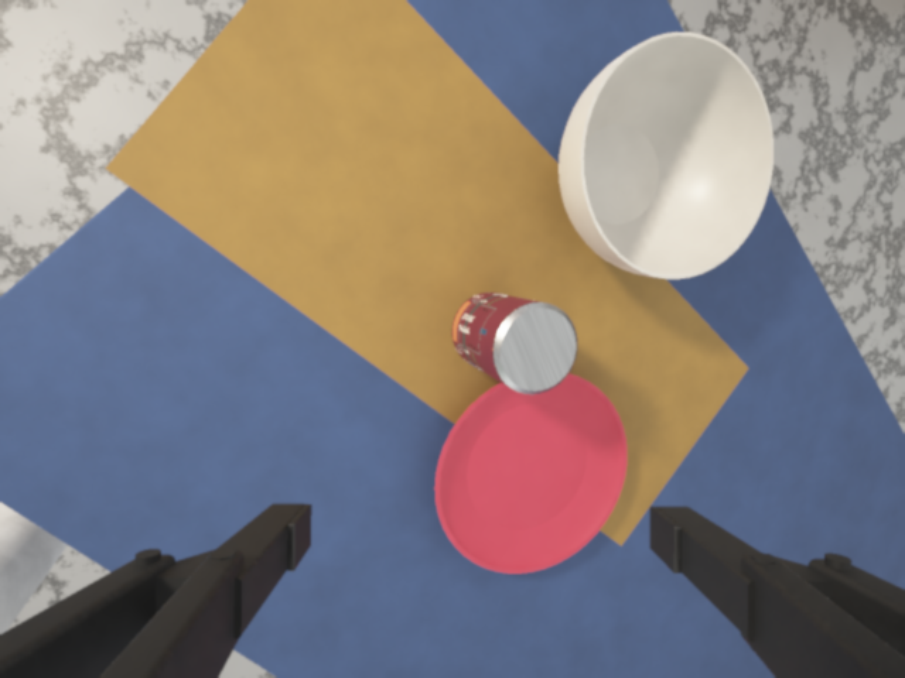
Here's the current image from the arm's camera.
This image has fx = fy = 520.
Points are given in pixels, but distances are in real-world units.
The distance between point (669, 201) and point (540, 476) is 317 mm.
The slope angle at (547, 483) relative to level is 0 deg.
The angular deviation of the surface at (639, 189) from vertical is 90 deg.
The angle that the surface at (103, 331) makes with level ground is 0 deg.
